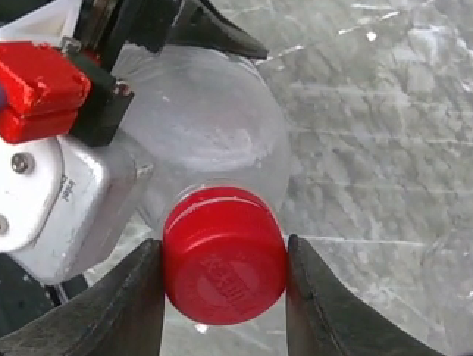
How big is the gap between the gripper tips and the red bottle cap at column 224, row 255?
approximately 0.5 inches

